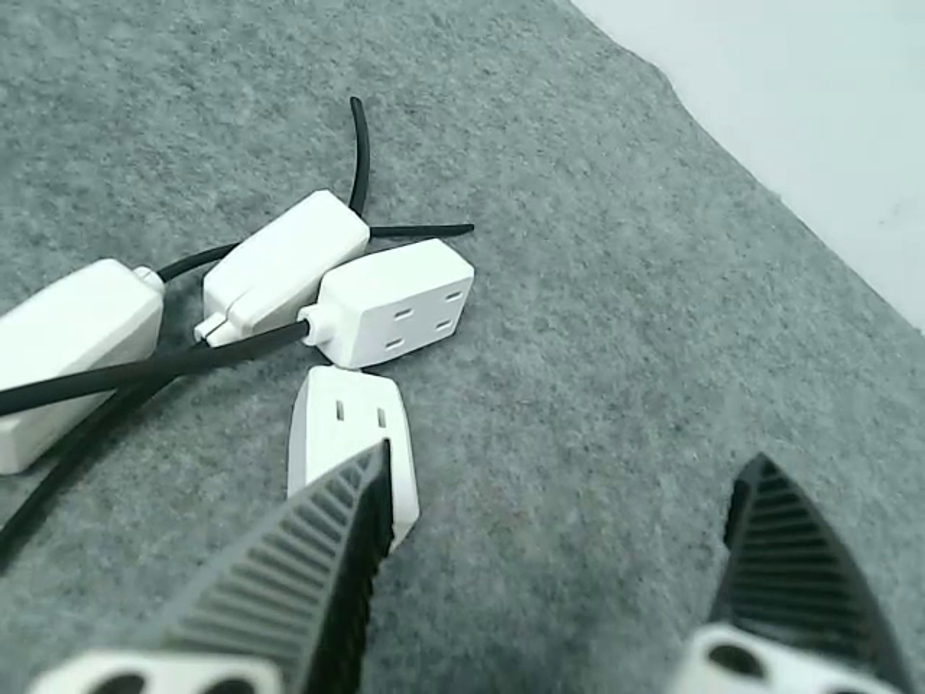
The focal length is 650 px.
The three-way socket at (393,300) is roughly 3.2 cm across.
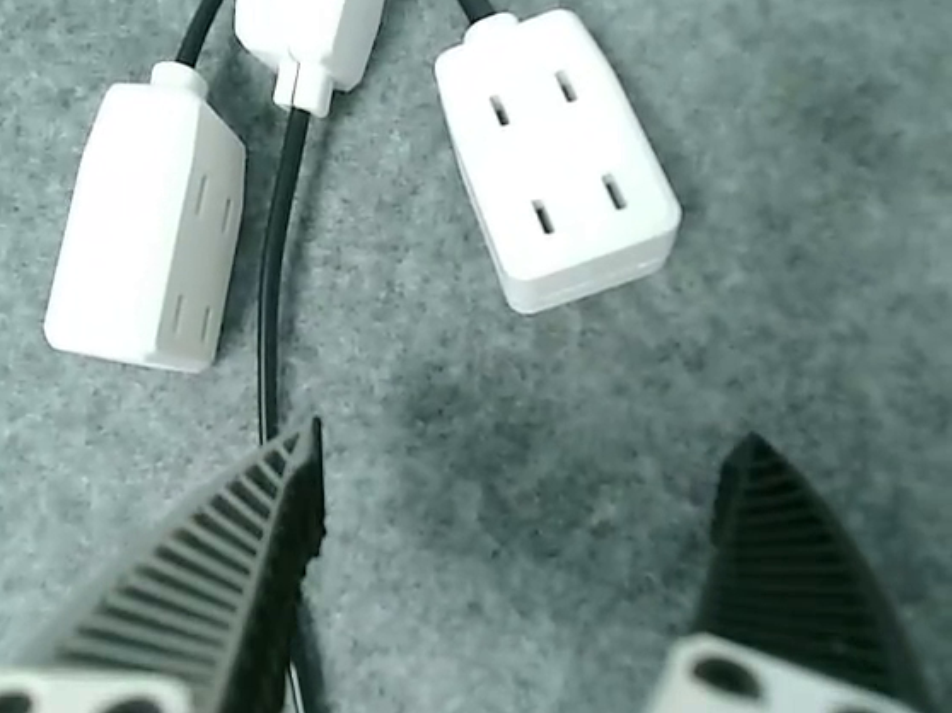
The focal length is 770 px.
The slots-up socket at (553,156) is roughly 3.0 cm across.
